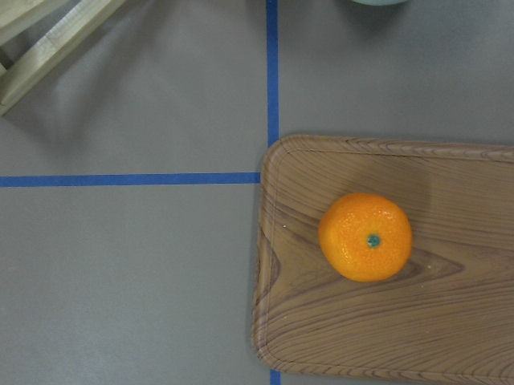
**Question:** How wide is the orange where the fingers would close on it?
**Answer:** 7.1 cm

**Question:** Estimate the camera's range to the brown wooden board.
**Answer:** 33.1 cm

**Question:** How distant is the brown wooden board @ x=385, y=314 from the orange @ x=365, y=236?
**Answer:** 9.5 cm

